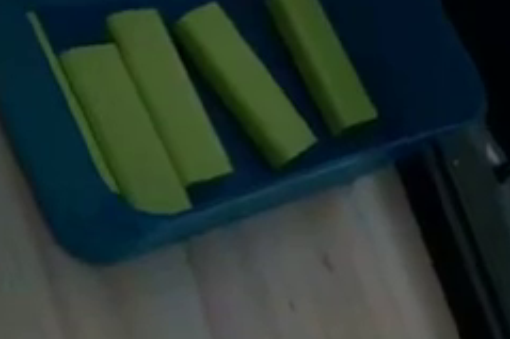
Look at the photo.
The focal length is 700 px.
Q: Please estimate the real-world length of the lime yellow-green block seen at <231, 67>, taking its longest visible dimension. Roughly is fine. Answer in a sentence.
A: The physical length of the lime yellow-green block seen at <231, 67> comes to roughly 75mm.
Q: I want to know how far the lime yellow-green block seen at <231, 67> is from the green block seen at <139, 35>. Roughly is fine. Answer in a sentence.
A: As the crow flies, the lime yellow-green block seen at <231, 67> to the green block seen at <139, 35> is 41mm.
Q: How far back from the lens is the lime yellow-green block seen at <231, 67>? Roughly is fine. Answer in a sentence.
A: The range from the camera to the lime yellow-green block seen at <231, 67> is 295mm.
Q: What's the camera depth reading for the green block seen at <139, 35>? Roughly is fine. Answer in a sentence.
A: The green block seen at <139, 35> lies at roughly 275mm from the camera.
